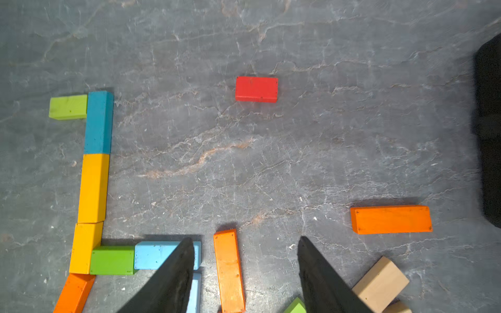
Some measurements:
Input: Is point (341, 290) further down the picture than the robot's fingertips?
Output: Yes
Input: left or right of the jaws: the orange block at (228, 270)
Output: Left
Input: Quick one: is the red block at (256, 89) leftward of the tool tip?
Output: No
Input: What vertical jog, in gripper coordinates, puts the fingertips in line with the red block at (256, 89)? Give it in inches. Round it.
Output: Up by 2 in
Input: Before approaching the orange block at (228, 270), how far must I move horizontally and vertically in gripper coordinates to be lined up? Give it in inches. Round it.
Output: Left by 1 in, down by 6 in
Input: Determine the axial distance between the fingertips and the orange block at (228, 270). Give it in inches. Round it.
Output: 3 in
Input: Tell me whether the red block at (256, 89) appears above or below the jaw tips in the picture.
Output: Above
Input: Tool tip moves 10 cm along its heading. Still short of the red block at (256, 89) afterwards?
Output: Yes
